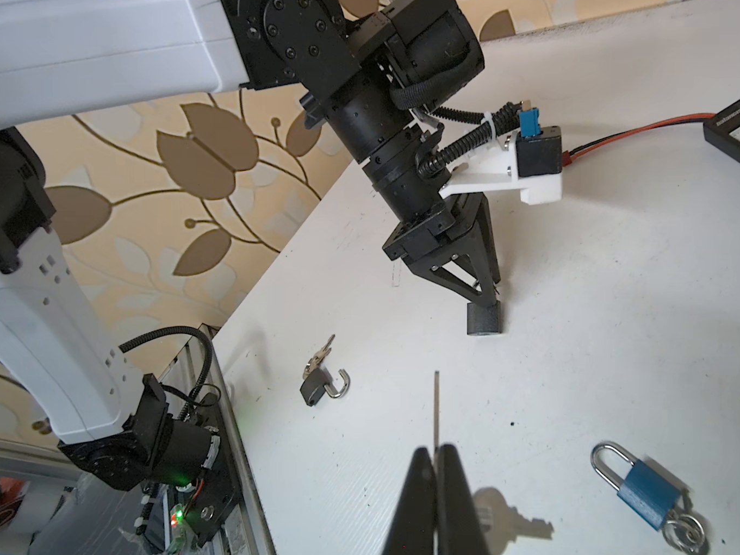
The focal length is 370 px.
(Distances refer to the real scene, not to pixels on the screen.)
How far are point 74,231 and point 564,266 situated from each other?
2.381ft

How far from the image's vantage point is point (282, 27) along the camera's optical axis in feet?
0.727

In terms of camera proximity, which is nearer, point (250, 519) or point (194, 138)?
point (250, 519)

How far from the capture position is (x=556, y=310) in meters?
0.290

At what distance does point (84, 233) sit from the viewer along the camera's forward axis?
2.204 ft

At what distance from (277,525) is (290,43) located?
0.400m

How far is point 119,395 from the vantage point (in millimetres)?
408

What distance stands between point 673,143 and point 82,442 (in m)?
0.610

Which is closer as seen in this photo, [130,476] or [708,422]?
[708,422]

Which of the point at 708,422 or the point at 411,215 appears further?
the point at 411,215

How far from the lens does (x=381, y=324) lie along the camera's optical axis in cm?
43.6

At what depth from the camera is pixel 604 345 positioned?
0.818ft

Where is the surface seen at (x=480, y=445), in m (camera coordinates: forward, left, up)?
(0.283, -0.089, -0.123)

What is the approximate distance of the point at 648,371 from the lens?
0.729 ft

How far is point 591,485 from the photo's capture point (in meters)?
0.219

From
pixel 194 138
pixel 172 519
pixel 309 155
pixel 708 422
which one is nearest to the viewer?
pixel 172 519

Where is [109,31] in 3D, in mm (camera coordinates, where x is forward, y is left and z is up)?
(227, 140, 129)

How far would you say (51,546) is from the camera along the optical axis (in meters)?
0.703

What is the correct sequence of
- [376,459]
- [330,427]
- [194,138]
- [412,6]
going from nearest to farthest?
1. [412,6]
2. [376,459]
3. [330,427]
4. [194,138]

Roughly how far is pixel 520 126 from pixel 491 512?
0.254 m

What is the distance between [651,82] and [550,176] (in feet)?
0.773

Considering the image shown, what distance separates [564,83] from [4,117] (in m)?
0.513

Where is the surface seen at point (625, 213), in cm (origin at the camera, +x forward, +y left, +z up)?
(28.6, -22.6, 5.2)
